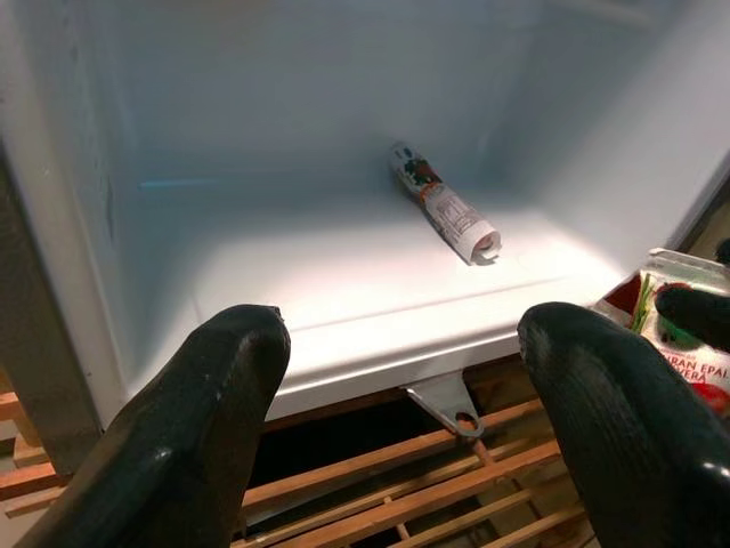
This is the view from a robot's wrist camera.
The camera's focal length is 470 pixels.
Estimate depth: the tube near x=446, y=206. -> 0.363 m
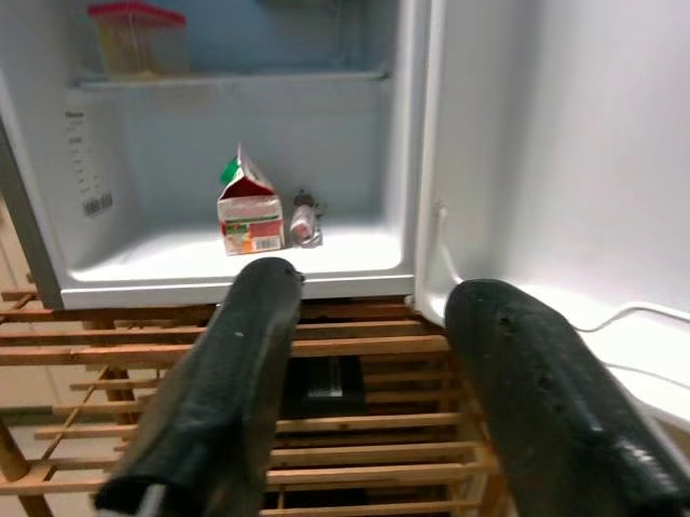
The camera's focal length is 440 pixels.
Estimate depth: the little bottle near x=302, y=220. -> 0.517 m
